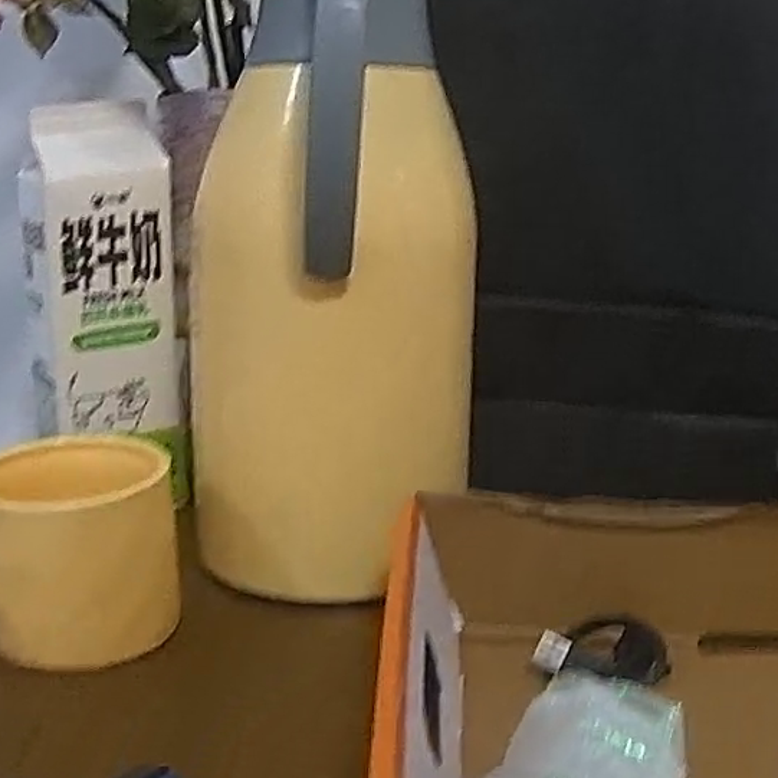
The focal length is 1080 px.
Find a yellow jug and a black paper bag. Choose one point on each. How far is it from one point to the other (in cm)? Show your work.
Yellow jug: at (330, 324), depth: about 45.6 cm
Black paper bag: at (637, 222), depth: about 59.2 cm
Gap across the image: about 16.9 cm
Depth gap = 59.2 - 45.6 = 13.6 cm
Straight-line distance = sqrt(gap across the image^2 + depth gap^2) = sqrt(16.9^2 + 13.6^2) = 21.7 cm
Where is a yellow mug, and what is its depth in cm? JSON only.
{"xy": [61, 545], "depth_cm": 40.7}
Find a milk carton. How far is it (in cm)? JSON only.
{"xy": [104, 281], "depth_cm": 53.1}
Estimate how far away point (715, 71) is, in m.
0.560
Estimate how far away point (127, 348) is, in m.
0.550
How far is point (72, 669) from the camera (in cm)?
42.8
